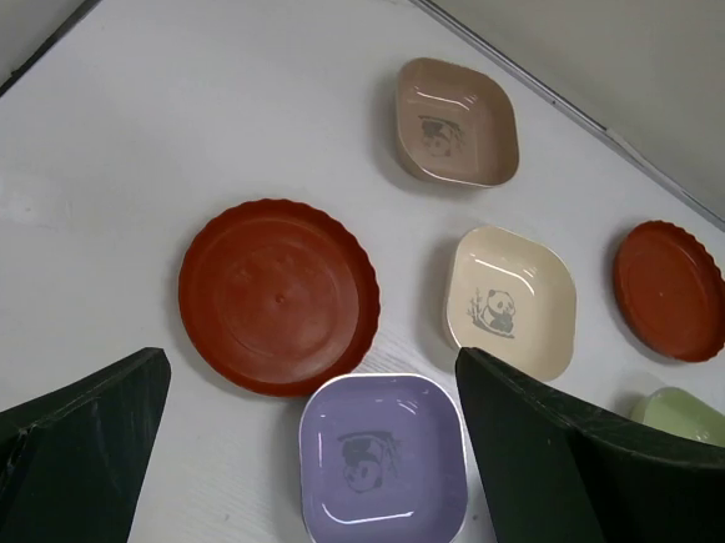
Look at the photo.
Is the width of the red-orange plate at (x=280, y=306) greater than 0.3 m? (yes/no)
no

What horizontal direction, left or right, takes the tan-brown plate at (x=457, y=129) to the red-orange plate at (x=280, y=306) in this picture?
left

vertically in the picture, does the tan-brown plate at (x=457, y=129) go down or up to reach the cream panda plate at (x=509, y=308)?
down

Looking at the picture, would you say the cream panda plate at (x=509, y=308) is left or right of the red-orange plate at (x=280, y=306)?
right

Check this for me: is the tan-brown plate at (x=457, y=129) wider than 0.05 m? (yes/no)
yes

